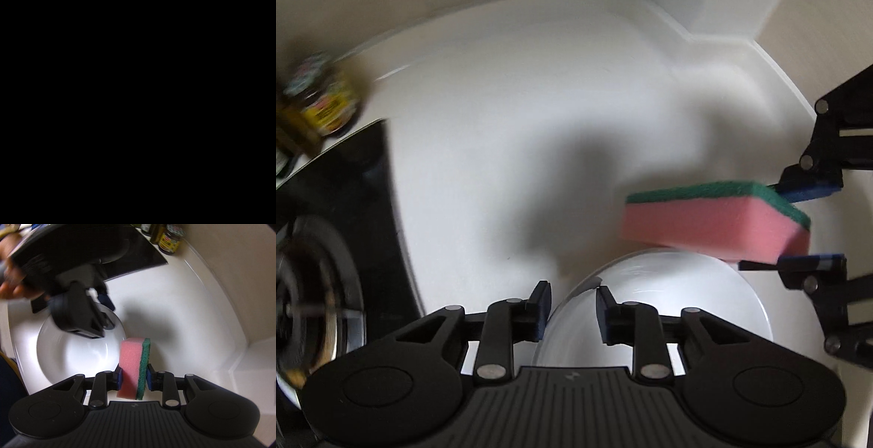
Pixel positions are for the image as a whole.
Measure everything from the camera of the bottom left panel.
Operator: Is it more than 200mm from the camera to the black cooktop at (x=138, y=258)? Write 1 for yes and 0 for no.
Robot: 1
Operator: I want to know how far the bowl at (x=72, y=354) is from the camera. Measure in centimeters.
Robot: 23.3cm
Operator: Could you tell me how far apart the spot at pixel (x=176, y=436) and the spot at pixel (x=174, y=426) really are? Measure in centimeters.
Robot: 0.5cm
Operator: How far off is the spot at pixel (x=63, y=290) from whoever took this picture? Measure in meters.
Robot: 0.080m
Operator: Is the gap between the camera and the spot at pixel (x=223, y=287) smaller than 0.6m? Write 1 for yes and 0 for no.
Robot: 1
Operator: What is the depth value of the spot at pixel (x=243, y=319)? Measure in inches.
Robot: 11.5in
